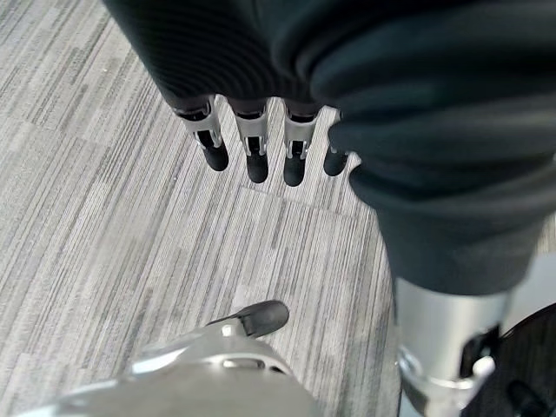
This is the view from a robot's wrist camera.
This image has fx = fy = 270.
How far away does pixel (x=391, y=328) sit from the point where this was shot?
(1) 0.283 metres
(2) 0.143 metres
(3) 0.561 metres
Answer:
3
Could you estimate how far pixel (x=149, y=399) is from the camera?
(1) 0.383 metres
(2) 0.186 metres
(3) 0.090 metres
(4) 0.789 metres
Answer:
2
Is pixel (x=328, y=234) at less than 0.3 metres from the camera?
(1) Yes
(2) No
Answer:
2
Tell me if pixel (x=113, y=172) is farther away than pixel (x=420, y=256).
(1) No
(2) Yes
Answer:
2
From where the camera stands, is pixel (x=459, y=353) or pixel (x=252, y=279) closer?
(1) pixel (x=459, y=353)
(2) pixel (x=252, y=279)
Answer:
1
